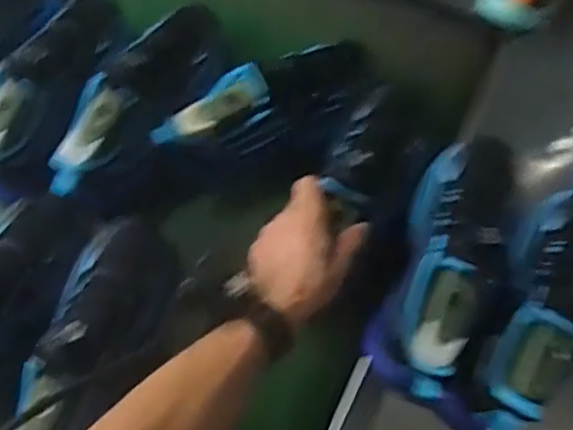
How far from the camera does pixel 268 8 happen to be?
2.649 feet

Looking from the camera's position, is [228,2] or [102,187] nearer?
[102,187]

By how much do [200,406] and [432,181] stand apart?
37.8cm

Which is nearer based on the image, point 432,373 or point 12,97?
point 432,373

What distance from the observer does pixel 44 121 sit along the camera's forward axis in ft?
2.108

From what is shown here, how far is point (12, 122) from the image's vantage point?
61.4 cm

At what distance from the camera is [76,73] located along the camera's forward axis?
2.169 feet

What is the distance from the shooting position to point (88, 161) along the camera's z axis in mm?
629

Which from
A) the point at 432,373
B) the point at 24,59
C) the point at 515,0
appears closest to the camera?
the point at 432,373

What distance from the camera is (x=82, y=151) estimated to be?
62.4 cm

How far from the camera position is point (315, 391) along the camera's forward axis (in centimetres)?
64.8

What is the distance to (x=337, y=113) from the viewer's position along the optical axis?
74.0cm

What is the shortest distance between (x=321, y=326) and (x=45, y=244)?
28.6cm

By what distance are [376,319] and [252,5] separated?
406mm

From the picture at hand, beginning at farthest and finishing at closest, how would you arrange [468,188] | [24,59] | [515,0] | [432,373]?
[515,0] → [468,188] → [24,59] → [432,373]

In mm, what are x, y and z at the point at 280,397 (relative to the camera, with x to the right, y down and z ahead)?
(-7, 174, 628)

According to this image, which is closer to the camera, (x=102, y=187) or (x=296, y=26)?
(x=102, y=187)

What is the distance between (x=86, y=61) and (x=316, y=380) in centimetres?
40.4

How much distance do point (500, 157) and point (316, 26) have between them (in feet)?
0.887

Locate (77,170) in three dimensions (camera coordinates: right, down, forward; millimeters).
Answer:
(-206, -44, 624)

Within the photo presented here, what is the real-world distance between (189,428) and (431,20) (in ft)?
1.924

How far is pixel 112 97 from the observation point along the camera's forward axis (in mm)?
630

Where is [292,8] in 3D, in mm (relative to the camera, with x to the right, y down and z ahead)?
(6, -257, 813)
